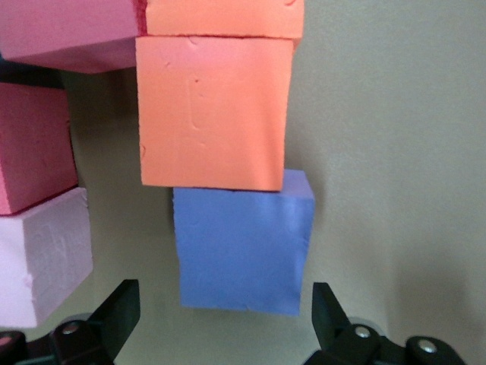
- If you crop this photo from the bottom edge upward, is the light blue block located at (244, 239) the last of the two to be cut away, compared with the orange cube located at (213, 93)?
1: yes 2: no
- 2
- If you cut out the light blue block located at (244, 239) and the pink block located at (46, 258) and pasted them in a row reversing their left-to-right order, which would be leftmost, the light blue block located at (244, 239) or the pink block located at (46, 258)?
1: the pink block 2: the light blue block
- 2
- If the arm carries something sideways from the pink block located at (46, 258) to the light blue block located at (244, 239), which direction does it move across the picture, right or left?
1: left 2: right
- 2
